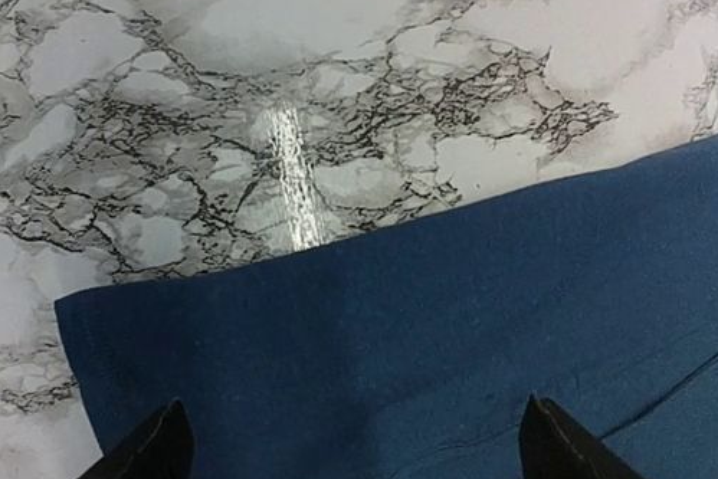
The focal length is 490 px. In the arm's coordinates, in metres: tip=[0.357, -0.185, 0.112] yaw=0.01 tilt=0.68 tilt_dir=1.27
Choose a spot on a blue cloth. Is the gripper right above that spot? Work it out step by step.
Blue cloth: pixel (353, 376)
Where the gripper would land: (299, 363)
Gap right in the picture ~ 0.023 m
Gap up in the picture ~ -0.006 m
Picture right, in the arm's axes = (cos(yaw), sin(yaw)) = (cos(0.01), sin(0.01)) = (1.000, 0.010)
Picture up, in the arm's axes = (-sin(yaw), cos(yaw)) = (-0.010, 1.000)
Move = gap right * picture right + gap up * picture up = 0.023 * (1.000, 0.010) + (-0.006) * (-0.010, 1.000) = (0.023, -0.006) m
Goal = tip + move = (0.357, -0.185) + (0.023, -0.006) = (0.380, -0.191) m
Length of the move = sqrt(0.023**2 + (-0.006)**2) = 0.024 m
Lined up (within 0.02 m)? 0.024 >= 0.02, so no
